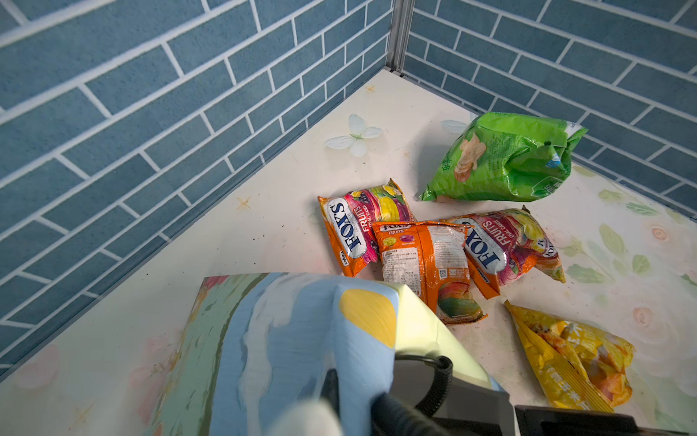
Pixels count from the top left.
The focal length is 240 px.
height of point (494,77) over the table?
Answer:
0.032 m.
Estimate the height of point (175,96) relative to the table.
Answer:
0.161 m.
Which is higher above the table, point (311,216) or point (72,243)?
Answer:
Point (72,243).
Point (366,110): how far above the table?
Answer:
0.000 m.
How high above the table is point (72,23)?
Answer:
0.249 m.
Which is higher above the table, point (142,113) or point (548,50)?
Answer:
Point (142,113).
